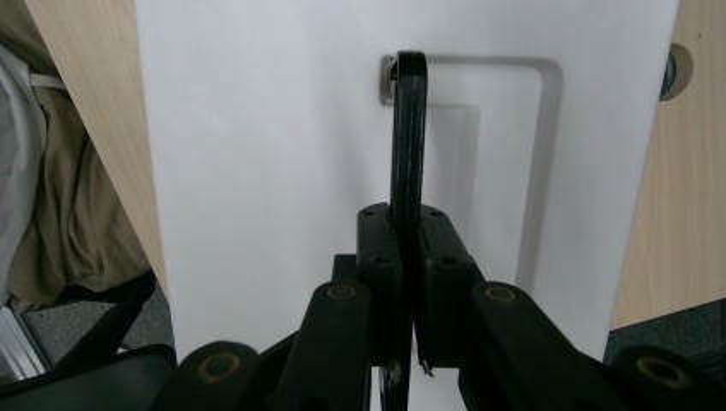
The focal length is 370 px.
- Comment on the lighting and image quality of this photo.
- The lighting is dim and soft, and the image looks slightly grainy.
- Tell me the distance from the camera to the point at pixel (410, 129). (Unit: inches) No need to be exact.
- 3 inches.
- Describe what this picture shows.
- A black robotic gripper holds a dark, slim object with a rounded end over a white panel with a recessed outline, which lies on a light wood surface, with brown and pale fabric at the left.
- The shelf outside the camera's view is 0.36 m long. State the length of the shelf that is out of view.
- 0.36 m
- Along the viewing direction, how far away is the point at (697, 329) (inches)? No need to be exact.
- 44 inches.
